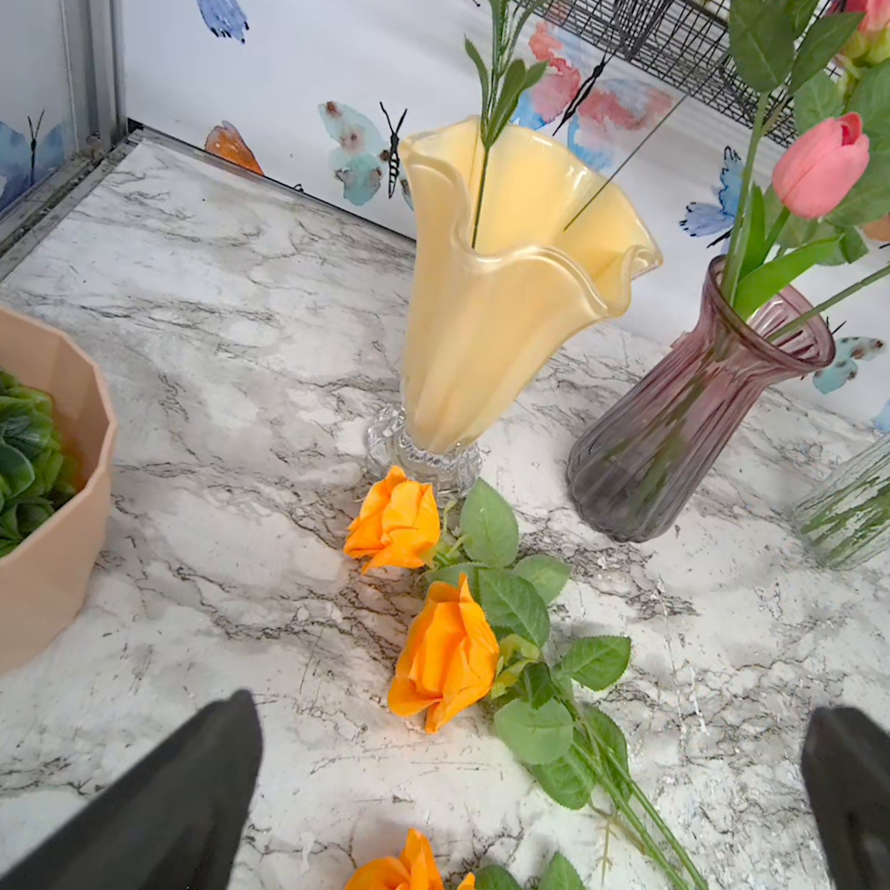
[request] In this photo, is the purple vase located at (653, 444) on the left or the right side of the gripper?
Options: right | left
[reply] right
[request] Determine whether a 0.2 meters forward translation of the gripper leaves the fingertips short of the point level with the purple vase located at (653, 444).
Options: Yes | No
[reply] Yes
